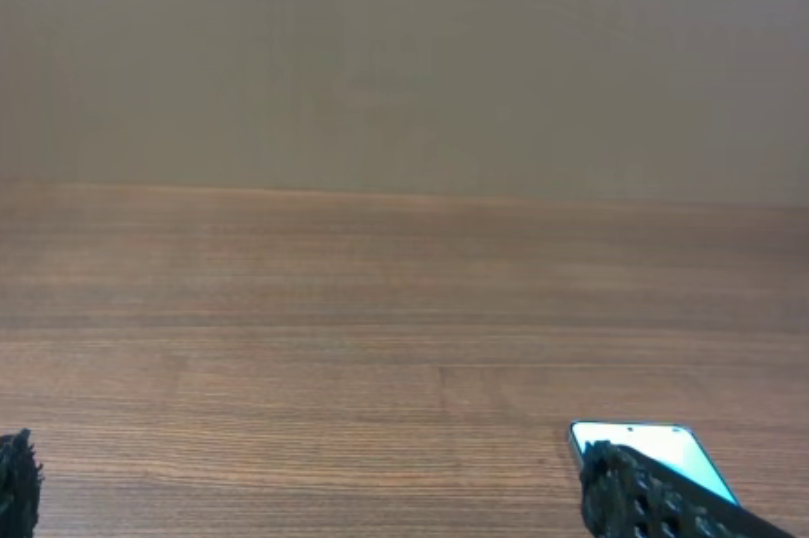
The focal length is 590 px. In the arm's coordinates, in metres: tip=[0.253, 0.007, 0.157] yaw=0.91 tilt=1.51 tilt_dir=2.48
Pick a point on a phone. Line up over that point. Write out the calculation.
Phone: at (665, 441)
Going straight down, the gripper lands: below the image
Offset right in the image ≈ 0.197 m
Offset up in the image ≈ 0.167 m
Image right, in the arm's axes = (cos(yaw), sin(yaw)) = (cos(0.91), sin(0.91)) = (0.614, 0.790)
Image up, in the arm's axes = (-sin(yaw), cos(yaw)) = (-0.790, 0.614)
Move = offset right × image right + offset up × image up = 0.197 × (0.614, 0.790) + 0.167 × (-0.790, 0.614) = (-0.011, 0.258) m
Target = tip + move = (0.253, 0.007) + (-0.011, 0.258) = (0.242, 0.265) m
Length of the move = √((-0.011)² + 0.258²) = 0.258 m
Lined up before moving (within 0.02 m)? 0.258 ≥ 0.02, so no
